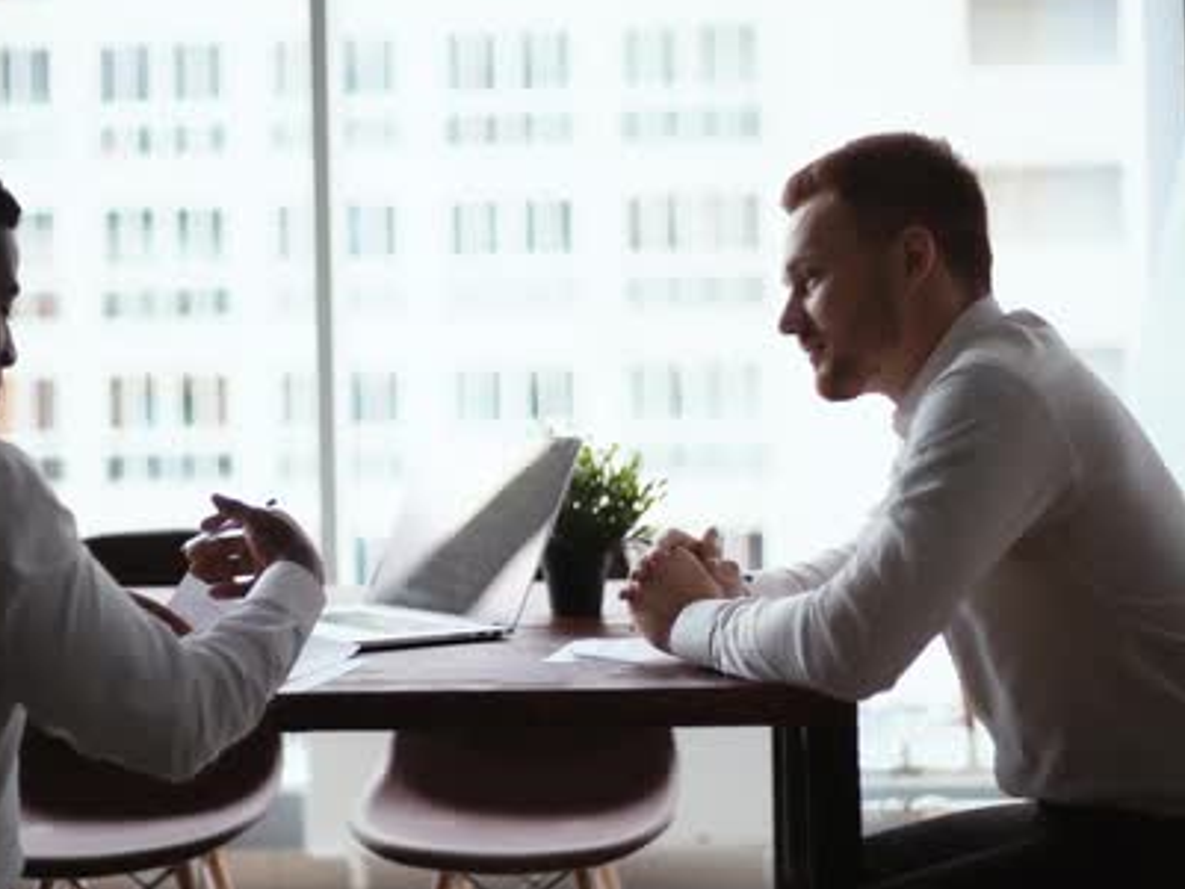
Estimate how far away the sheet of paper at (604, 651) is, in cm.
177.4
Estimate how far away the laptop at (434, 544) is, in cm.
200.8
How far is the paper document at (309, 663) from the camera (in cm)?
182.0
